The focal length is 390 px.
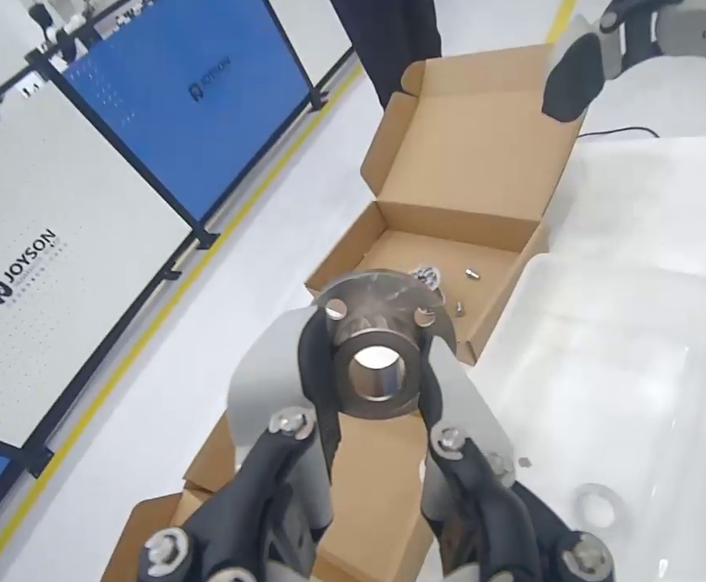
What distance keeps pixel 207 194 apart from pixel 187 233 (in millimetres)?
255

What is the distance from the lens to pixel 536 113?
1.871 ft

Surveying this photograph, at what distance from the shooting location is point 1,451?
5.140ft

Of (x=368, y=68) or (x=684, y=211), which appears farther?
(x=368, y=68)

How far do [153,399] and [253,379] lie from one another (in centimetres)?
185.1

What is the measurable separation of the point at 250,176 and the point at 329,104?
824 mm

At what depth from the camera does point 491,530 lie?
6.6cm

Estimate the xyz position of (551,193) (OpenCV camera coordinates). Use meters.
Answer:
(0.257, -0.126, 0.516)

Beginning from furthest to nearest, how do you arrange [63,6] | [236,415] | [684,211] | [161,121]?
[63,6] → [161,121] → [684,211] → [236,415]

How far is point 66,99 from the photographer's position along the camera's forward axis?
5.847 ft

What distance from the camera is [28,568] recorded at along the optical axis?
129.9 centimetres

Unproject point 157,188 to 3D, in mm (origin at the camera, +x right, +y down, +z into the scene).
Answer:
(-1023, -534, 2089)

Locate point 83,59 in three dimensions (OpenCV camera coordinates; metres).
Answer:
(-1.220, -1.047, 1.819)

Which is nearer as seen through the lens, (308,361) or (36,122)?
(308,361)

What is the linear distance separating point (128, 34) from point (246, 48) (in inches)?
27.15

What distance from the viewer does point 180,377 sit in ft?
5.577

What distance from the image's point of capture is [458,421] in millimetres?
92

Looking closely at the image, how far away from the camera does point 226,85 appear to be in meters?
2.359

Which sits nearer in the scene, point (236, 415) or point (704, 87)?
point (236, 415)

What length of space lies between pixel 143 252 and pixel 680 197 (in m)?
2.181

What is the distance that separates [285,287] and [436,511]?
1736mm

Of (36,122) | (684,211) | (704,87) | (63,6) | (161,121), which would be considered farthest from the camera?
(63,6)

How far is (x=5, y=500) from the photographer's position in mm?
1584
